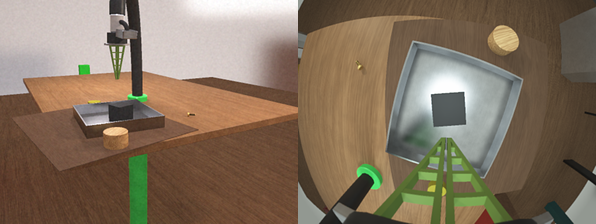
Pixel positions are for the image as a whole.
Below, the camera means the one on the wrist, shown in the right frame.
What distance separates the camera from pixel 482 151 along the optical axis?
11.29 inches

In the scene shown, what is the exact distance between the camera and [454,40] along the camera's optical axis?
0.246 meters

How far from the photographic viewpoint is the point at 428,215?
33.8cm

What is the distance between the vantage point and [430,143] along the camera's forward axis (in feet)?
0.923

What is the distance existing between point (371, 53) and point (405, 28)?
107 millimetres

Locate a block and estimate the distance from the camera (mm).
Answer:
(448,109), 210 mm

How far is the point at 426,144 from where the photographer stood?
282mm

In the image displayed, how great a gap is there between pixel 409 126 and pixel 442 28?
0.798ft

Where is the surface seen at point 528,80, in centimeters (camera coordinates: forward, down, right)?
(26.1, -8.2, 21.1)

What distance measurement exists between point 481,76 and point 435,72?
0.100 metres

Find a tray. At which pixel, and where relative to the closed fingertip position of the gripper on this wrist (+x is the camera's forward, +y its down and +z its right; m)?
(481, 102), offset (0.131, -0.052, 0.078)

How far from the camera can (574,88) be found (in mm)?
977

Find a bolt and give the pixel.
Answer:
(359,66)

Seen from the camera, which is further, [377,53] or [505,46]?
[377,53]

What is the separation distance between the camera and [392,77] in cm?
25.8

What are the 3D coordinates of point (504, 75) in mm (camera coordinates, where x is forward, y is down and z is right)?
(247, -82, 129)

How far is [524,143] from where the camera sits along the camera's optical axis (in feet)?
0.949

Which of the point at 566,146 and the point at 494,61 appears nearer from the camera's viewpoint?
the point at 494,61

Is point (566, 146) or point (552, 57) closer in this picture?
point (552, 57)

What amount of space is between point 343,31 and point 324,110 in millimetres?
273

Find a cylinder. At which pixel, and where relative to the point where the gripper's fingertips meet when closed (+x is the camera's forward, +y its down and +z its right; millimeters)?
(503, 40), offset (74, -180, 118)
